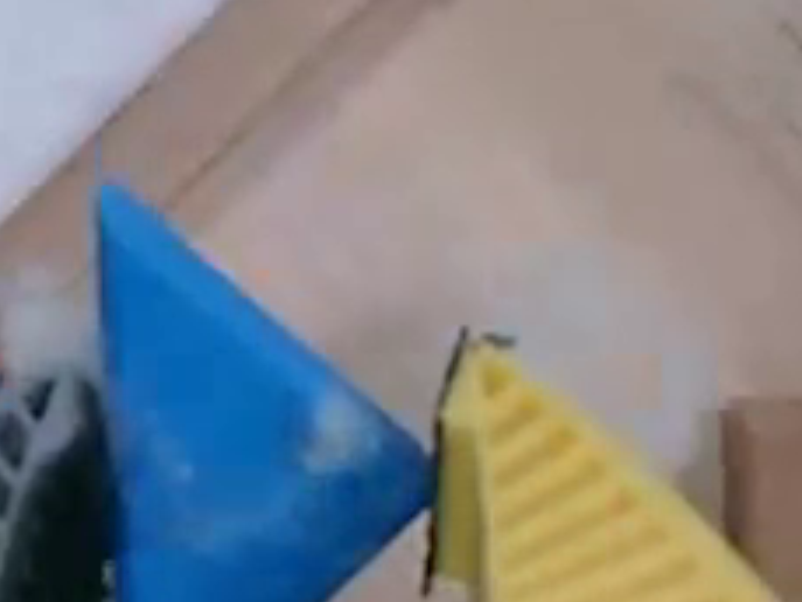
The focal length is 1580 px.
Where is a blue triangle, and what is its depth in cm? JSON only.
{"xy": [264, 477], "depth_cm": 11.8}
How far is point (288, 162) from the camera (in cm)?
15.4
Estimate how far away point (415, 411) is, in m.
0.15
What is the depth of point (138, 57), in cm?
15.6
